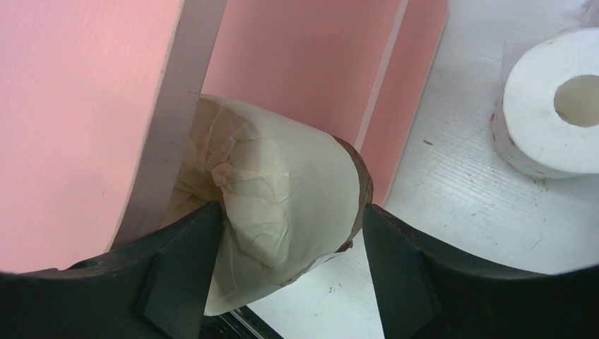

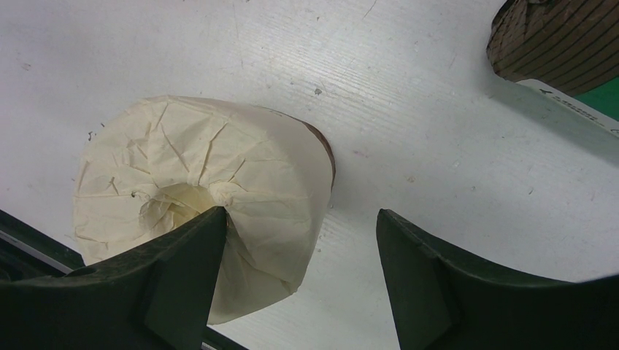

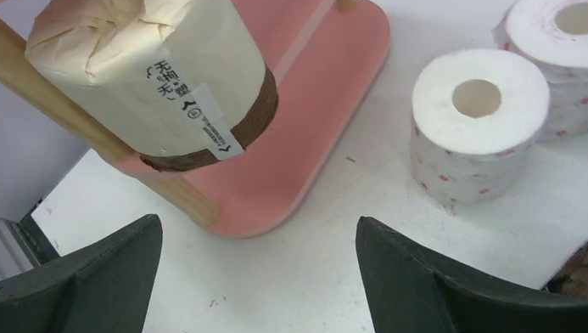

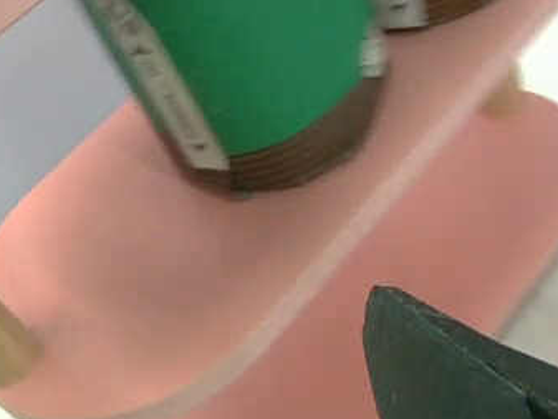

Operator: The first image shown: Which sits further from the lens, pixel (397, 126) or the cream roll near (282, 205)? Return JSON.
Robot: {"result": "pixel (397, 126)"}
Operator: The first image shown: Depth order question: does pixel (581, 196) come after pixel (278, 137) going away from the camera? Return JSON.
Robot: {"result": true}
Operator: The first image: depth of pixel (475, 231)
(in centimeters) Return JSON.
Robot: {"result_cm": 35.3}
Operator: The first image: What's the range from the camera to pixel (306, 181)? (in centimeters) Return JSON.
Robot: {"result_cm": 13.5}
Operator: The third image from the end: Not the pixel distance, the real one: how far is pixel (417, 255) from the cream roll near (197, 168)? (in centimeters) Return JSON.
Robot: {"result_cm": 9.5}
